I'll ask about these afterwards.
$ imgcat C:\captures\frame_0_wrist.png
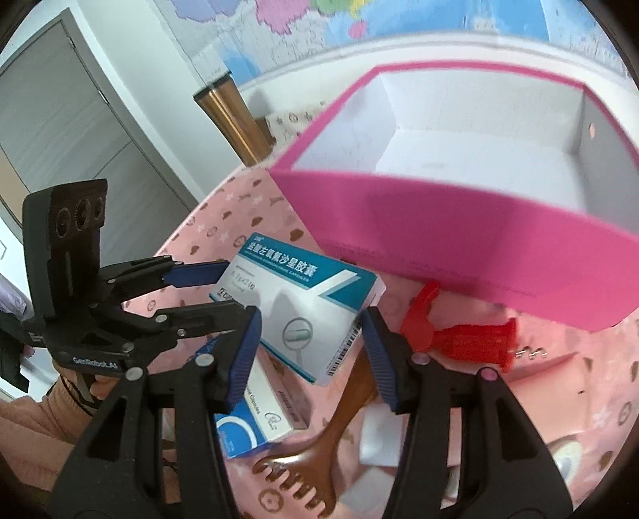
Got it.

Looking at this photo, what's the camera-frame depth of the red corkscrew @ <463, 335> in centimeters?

about 12.5 centimeters

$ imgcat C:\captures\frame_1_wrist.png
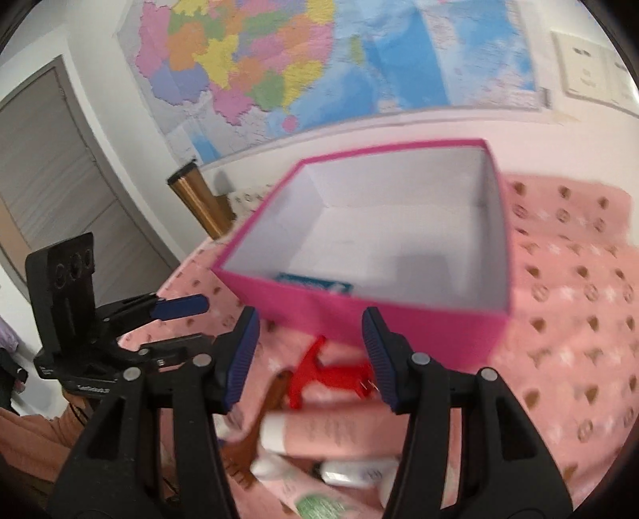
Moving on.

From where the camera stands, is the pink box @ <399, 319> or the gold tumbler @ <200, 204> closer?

the pink box

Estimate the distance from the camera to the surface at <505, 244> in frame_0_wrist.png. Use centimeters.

about 9.5 centimeters

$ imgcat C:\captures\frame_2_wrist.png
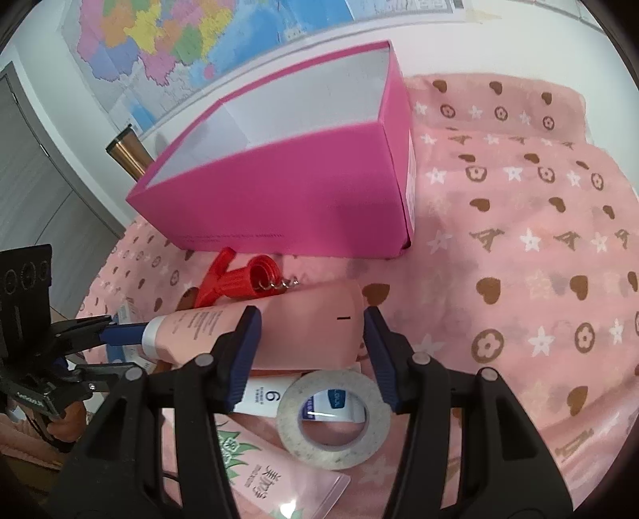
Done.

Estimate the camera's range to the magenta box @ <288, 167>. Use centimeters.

about 12.4 centimeters

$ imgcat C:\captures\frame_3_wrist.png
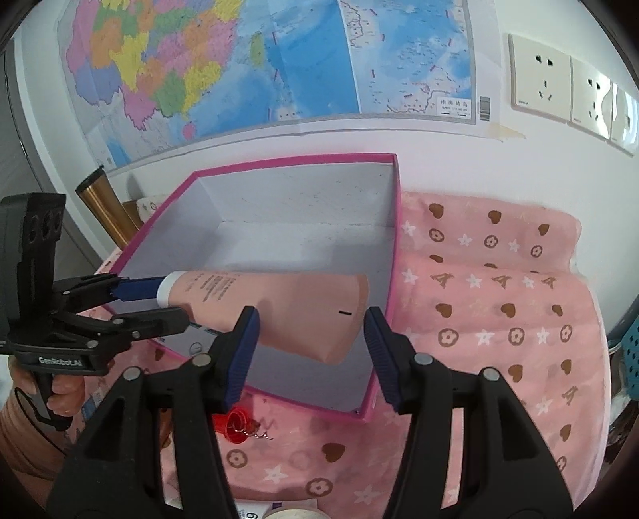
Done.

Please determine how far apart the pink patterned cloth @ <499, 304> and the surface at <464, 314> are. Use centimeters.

about 4.7 centimeters

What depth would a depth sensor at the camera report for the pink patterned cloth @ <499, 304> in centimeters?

about 20.1 centimeters

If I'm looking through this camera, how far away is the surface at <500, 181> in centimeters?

about 22.2 centimeters

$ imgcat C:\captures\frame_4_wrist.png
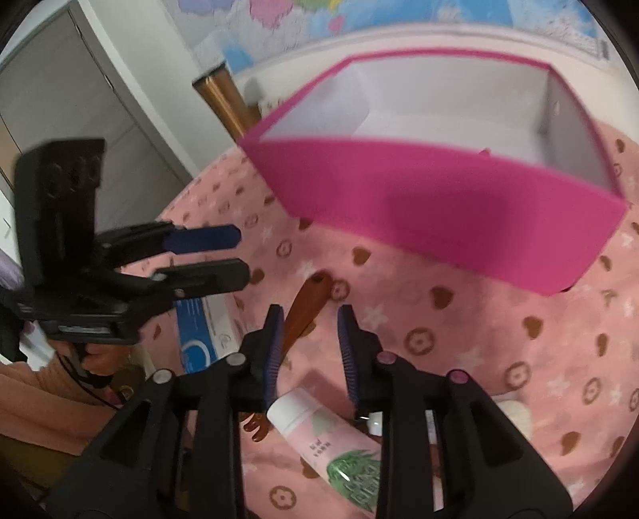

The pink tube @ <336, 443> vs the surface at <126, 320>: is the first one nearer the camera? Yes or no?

no

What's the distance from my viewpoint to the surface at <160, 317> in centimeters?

about 26.1 centimeters

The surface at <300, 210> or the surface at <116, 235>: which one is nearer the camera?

the surface at <116, 235>

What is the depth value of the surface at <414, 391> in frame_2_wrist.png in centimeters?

about 6.4 centimeters

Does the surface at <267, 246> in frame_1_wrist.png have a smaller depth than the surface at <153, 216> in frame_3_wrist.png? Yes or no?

no

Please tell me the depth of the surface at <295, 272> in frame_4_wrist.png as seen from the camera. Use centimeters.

about 22.8 centimeters

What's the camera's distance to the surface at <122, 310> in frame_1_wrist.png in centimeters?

about 18.1 centimeters

